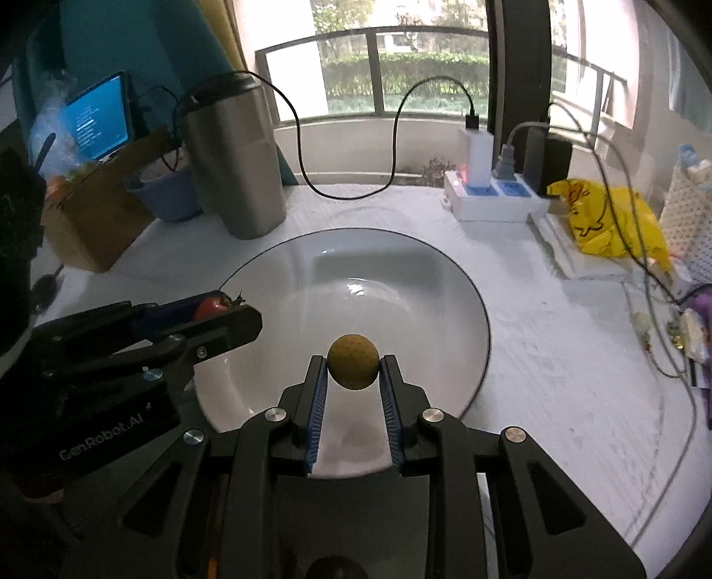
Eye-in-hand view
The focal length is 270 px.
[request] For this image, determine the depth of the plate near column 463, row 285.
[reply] about 6.3 inches
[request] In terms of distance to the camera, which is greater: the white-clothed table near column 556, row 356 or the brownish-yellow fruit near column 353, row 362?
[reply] the white-clothed table
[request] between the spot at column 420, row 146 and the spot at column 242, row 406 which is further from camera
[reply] the spot at column 420, row 146
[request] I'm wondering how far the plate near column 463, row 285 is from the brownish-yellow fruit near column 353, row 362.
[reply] about 3.5 inches
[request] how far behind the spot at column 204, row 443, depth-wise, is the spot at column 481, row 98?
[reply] about 48.1 inches
